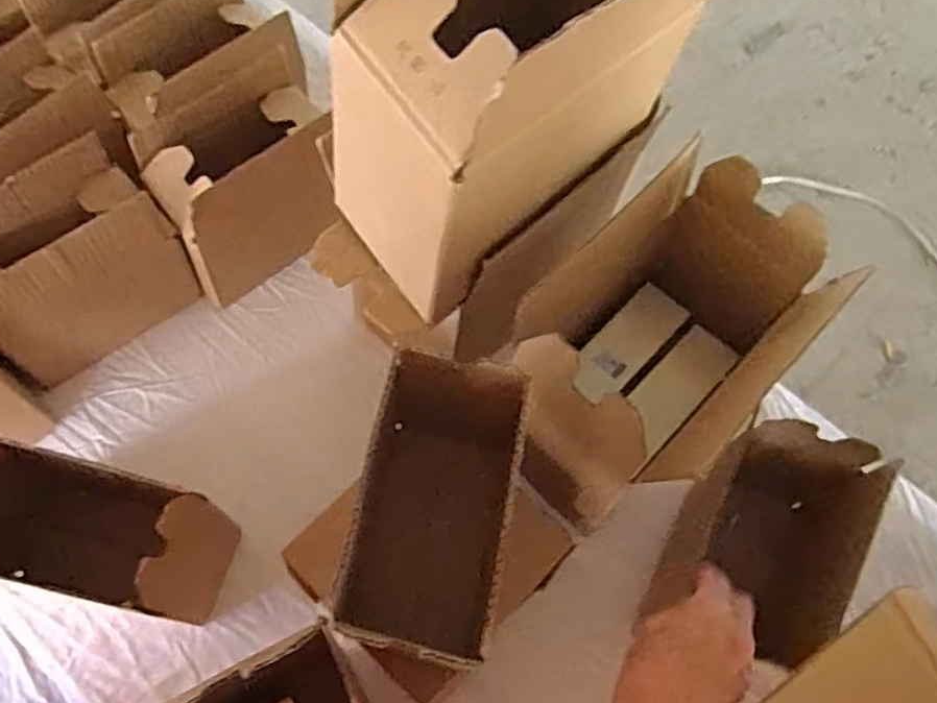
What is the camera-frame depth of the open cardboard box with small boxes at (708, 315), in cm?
60.1
